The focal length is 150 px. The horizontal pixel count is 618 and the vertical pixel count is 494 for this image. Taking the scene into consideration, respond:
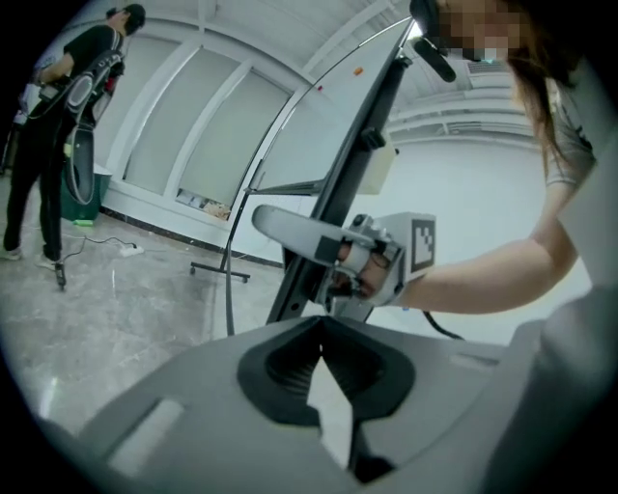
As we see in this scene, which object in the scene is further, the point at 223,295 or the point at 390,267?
the point at 223,295

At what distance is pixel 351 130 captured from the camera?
0.125 meters

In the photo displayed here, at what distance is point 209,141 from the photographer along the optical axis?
1.275 meters

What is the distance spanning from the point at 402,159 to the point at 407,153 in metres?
0.118

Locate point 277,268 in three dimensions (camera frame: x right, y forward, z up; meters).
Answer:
(-0.538, 2.082, -0.336)

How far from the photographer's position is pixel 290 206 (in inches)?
75.46

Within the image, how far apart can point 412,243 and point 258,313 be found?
1155mm

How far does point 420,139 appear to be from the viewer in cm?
137.3

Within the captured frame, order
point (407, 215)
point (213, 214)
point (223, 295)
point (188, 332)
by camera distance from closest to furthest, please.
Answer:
point (407, 215), point (188, 332), point (223, 295), point (213, 214)

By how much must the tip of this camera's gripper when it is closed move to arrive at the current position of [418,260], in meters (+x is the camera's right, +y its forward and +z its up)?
(0.096, 0.017, 0.039)

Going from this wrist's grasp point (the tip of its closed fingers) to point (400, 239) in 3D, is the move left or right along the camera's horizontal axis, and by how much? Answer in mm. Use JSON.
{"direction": "right", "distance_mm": 71}

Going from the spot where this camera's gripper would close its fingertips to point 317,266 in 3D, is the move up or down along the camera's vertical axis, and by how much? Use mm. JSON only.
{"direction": "up", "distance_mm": 30}

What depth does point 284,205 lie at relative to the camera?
1881mm

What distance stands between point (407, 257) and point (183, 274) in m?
1.457

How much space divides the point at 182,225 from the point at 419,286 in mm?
2059

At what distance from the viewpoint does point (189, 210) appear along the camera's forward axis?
1.354 meters

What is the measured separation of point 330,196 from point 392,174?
2086mm

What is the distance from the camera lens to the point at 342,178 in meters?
0.133

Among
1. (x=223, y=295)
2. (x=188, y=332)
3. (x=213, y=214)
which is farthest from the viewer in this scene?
(x=213, y=214)

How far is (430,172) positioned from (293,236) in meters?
1.978

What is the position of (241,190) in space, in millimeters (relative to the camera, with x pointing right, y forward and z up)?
(-888, 1615, 681)

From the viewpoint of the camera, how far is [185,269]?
3.366 ft

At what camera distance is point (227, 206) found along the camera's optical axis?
1588 mm

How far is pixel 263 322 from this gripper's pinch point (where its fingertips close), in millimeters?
1037

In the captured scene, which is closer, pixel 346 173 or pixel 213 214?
pixel 346 173

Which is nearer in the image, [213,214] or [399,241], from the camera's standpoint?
[399,241]

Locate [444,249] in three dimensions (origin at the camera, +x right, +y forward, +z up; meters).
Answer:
(1.189, 1.069, -0.033)
